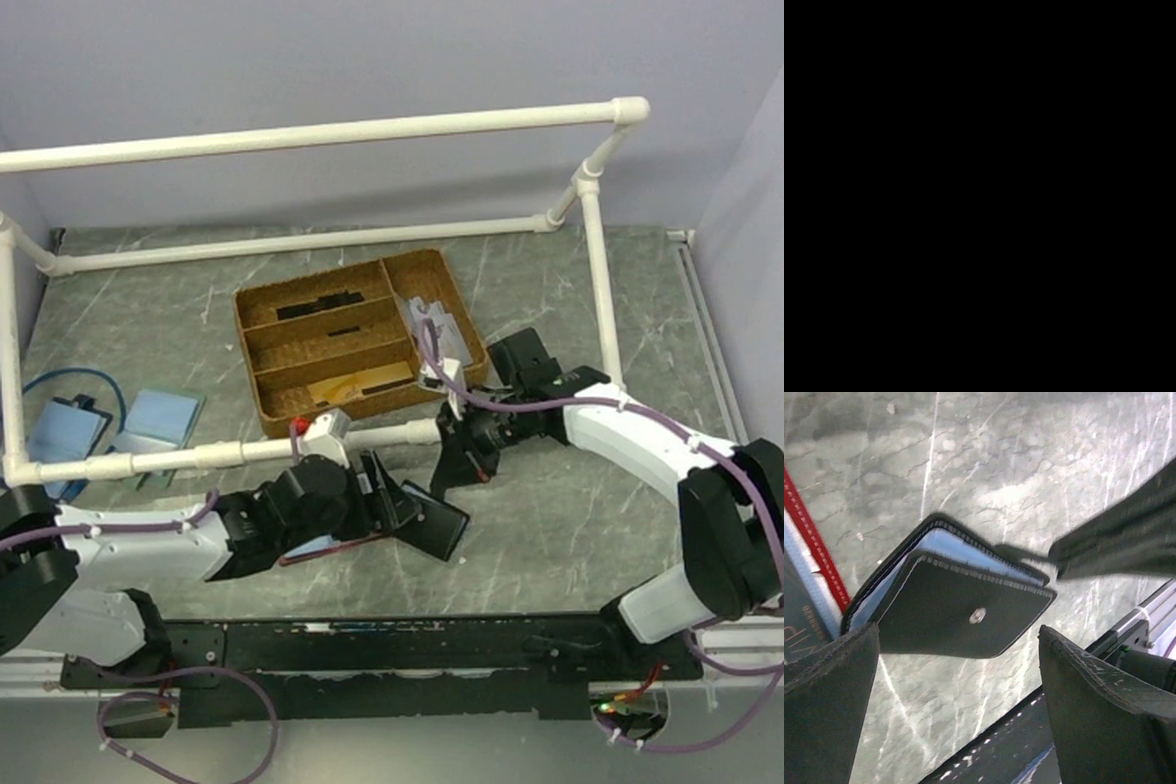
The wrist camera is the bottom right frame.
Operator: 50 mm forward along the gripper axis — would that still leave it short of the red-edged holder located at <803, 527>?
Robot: no
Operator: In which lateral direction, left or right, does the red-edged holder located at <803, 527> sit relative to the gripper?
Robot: To center on the red-edged holder located at <803, 527>, the arm must translate left.
